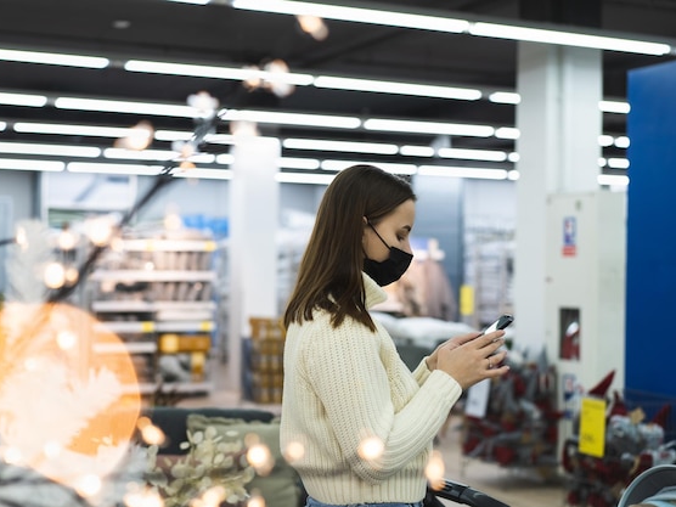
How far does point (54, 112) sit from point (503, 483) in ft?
24.6

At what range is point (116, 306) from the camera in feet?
32.5

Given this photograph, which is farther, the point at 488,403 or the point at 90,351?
the point at 488,403

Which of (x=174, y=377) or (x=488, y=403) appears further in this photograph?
(x=174, y=377)

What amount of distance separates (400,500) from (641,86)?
149 inches

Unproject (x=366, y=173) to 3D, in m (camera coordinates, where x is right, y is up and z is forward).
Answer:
(0.05, 0.14, 1.66)

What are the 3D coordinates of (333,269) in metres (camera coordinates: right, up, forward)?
(-0.01, -0.03, 1.60)

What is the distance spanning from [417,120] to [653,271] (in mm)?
5984

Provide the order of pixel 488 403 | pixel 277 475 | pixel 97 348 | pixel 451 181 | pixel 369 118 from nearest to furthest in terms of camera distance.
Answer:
1. pixel 97 348
2. pixel 277 475
3. pixel 488 403
4. pixel 369 118
5. pixel 451 181

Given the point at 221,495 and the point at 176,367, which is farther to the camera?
the point at 176,367

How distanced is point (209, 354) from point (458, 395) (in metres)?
9.63

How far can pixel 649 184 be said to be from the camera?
190 inches

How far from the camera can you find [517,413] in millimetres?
6056

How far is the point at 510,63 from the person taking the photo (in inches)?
410

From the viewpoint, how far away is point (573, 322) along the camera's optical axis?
6.19m

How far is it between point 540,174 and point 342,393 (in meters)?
5.43

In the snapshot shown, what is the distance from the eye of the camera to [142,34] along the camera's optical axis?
929 centimetres

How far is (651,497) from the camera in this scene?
2155 millimetres

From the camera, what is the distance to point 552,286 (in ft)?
20.9

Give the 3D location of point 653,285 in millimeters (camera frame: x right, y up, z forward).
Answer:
(1540, -154, 4813)

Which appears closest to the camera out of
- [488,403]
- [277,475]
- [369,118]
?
[277,475]

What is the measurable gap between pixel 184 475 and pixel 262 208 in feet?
29.1

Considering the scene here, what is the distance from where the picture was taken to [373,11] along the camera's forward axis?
507cm
